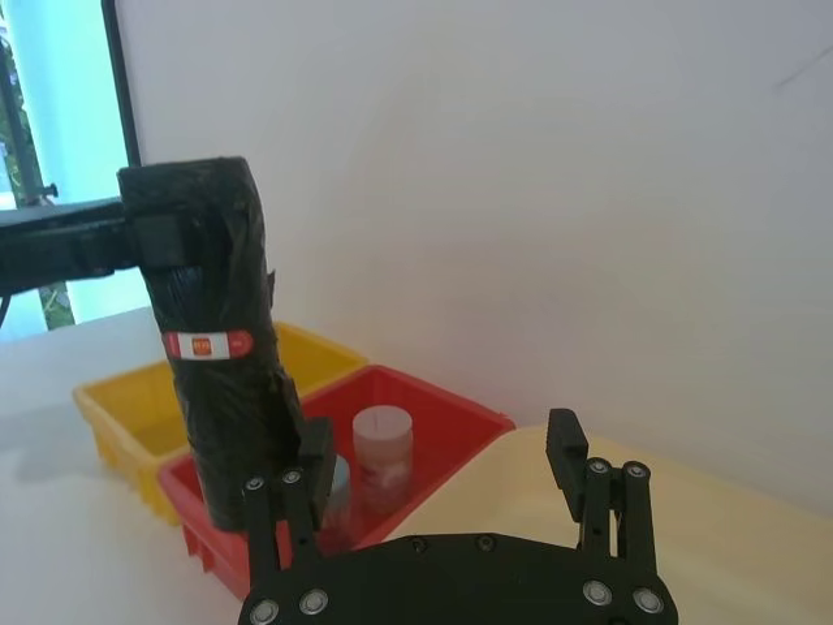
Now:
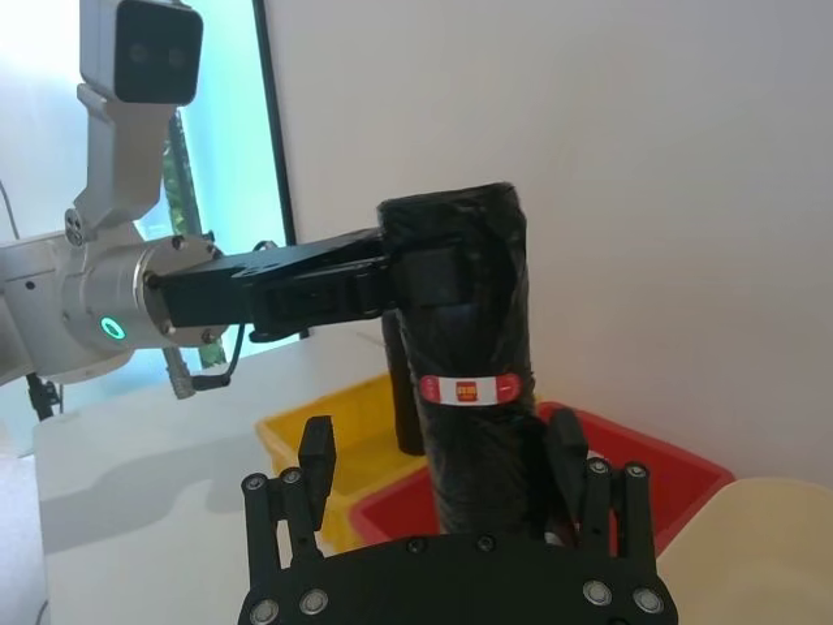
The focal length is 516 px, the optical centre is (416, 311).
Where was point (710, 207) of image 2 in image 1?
[509, 190]
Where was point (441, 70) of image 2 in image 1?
[284, 34]
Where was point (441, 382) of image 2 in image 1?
[180, 337]
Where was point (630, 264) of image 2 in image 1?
[448, 238]
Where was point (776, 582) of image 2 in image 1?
[540, 510]
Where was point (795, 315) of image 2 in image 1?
[570, 288]
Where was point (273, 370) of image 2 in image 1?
[111, 336]
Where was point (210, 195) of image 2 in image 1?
[48, 143]
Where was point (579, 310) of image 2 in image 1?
[407, 279]
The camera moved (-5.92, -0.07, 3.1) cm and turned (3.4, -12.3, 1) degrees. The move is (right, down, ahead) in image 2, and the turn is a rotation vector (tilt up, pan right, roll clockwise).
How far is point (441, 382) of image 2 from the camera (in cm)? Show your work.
Same point in image 1: (180, 337)
Lens distortion: small
Without the rotation = (180, 337) rotated by (-3.4, 12.3, -1) degrees = (304, 368)
Disparity in x = 304 - 441 = -137 px
Pixels from centre = 304 - 416 = -112 px
Depth = (focal length · move right - pixels from centre · move ahead) / disparity = (516 · (-5.92) - (-112) · 3.1) / (-137) = (-3054.72 - (-347.2)) / (-137) = -2707.52 / (-137) = 19.8 cm
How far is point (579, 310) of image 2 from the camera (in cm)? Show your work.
Same point in image 1: (407, 279)
Lens distortion: small
Without the rotation = (407, 279) rotated by (-3.4, 12.3, -1) degrees = (519, 309)
Disparity in x = 519 - 579 = -60 px
Pixels from centre = 519 - 416 = 103 px
Depth = (focal length · move right - pixels from centre · move ahead) / disparity = (516 · (-5.92) - 103 · 3.1) / (-60) = (-3054.72 - 319.3) / (-60) = -3374.02 / (-60) = 56.2 cm
